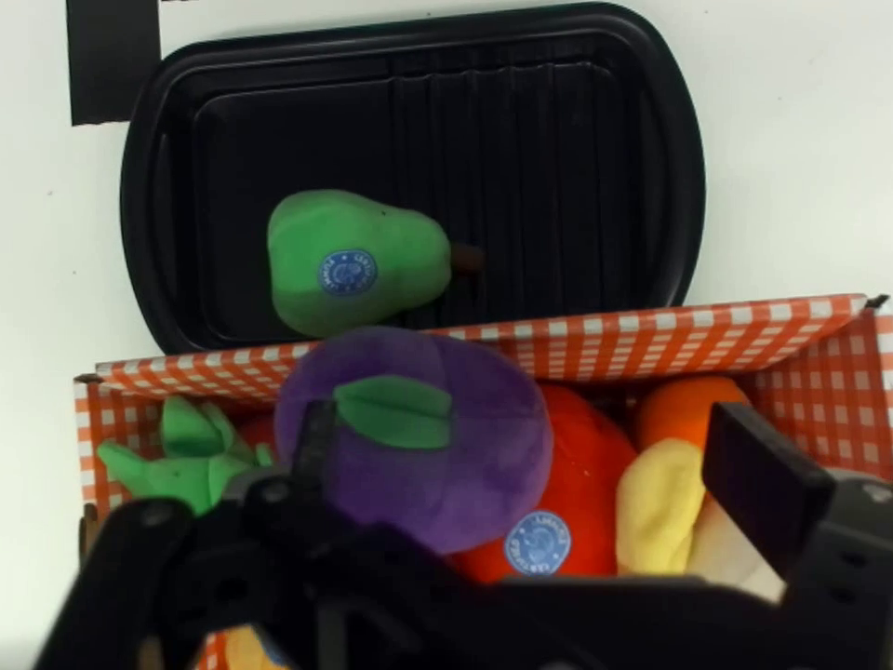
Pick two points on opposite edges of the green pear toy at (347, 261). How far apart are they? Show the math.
Actual size ≈ 9.6 cm
Edge pixels: (269, 267), (480, 252)
Size in the image = √((480 - 269)² + (267 - 252)²) = 212 px
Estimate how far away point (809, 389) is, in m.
0.229
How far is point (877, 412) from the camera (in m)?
0.198
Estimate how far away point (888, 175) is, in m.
0.303
